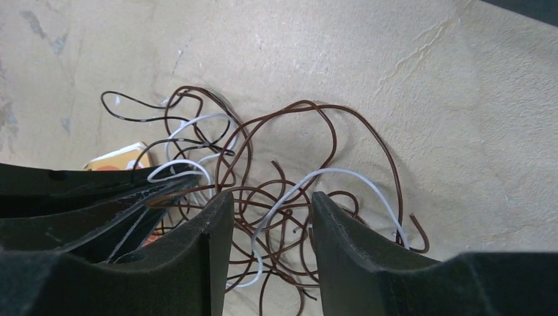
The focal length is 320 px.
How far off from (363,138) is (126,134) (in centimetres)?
19.0

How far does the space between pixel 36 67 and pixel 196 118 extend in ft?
0.68

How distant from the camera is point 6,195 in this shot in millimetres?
131

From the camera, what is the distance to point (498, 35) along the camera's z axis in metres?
0.13

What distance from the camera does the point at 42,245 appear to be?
12.9 cm

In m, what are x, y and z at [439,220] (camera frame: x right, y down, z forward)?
(0.077, 0.030, 0.153)

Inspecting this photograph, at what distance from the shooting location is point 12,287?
1.23 inches

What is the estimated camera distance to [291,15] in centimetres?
16.9

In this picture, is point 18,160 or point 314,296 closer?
point 314,296

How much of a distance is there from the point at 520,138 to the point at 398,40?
66 mm

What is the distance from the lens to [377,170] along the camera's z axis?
0.16 m

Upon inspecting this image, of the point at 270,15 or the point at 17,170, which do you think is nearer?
the point at 17,170

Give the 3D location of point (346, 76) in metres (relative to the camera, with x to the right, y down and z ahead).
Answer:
(0.034, -0.041, 0.162)

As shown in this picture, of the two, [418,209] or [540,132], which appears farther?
[418,209]

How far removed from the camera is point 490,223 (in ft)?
0.47

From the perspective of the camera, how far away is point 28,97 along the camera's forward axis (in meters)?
0.32

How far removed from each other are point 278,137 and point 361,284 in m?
0.13
